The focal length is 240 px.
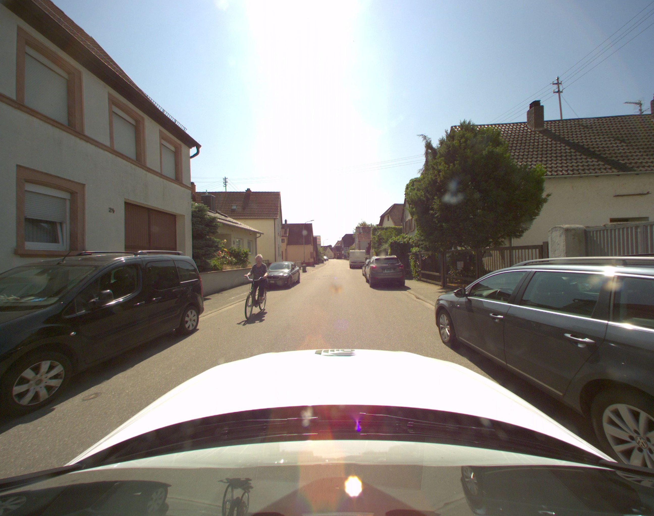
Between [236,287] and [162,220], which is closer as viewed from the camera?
[162,220]

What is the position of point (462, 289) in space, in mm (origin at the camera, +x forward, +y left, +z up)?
(3720, -1989, -495)

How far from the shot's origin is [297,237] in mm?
50395

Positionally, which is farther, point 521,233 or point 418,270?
point 418,270

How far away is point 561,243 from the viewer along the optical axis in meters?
5.41

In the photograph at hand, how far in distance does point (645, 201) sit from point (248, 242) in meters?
24.9

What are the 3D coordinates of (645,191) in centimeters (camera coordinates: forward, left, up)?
(1004, -1287, 264)

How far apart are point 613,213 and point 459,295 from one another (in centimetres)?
1196

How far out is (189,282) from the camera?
5.51 m

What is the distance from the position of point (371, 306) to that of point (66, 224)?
8082mm

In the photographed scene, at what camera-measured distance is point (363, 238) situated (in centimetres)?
6604

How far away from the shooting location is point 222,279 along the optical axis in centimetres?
1280

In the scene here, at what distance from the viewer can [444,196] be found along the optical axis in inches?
378

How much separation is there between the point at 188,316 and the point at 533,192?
37.9 ft

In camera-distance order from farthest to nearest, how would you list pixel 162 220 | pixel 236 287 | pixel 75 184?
1. pixel 236 287
2. pixel 162 220
3. pixel 75 184

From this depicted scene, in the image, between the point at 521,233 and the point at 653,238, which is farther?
the point at 521,233

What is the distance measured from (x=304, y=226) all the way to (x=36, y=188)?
4761cm

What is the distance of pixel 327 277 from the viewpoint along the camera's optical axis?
66.8 ft

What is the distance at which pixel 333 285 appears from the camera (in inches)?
566

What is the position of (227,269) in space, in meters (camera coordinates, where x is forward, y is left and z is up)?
(13.43, 5.68, -0.73)

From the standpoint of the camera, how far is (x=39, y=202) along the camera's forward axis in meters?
5.21

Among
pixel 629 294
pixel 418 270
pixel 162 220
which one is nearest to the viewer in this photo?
pixel 629 294

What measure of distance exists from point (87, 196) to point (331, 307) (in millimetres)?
6929
